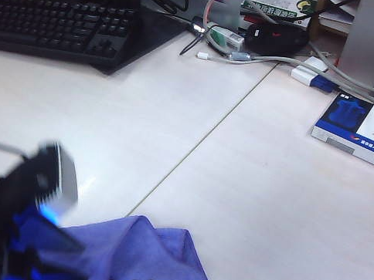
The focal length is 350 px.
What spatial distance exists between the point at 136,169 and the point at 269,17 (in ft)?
1.26

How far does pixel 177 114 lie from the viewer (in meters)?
0.58

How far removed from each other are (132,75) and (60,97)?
135 millimetres

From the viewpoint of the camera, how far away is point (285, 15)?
65.9 centimetres

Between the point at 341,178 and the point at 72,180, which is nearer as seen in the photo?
the point at 72,180

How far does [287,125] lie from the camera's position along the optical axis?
0.56 metres

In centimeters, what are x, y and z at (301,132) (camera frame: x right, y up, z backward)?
(17.6, 1.2, -55.0)

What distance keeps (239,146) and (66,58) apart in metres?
0.38

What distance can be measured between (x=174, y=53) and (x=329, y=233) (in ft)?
1.42

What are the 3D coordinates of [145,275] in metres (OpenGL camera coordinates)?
(-0.044, -0.145, -0.371)

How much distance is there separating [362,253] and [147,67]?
46.2cm

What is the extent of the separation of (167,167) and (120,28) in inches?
12.11

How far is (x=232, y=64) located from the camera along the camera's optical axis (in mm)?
666

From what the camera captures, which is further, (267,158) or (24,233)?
(267,158)

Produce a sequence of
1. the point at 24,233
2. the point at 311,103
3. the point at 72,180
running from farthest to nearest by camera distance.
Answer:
1. the point at 311,103
2. the point at 24,233
3. the point at 72,180

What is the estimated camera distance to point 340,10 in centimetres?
61.4

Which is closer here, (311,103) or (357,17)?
(357,17)

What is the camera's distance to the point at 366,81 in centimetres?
59.0

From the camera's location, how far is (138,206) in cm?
46.8

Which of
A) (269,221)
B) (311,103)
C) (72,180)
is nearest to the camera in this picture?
(72,180)

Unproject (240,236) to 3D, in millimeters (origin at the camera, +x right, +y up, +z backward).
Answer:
(67, -120, -437)

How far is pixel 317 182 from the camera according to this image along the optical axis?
48.8 cm

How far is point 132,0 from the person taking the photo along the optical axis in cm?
70.9
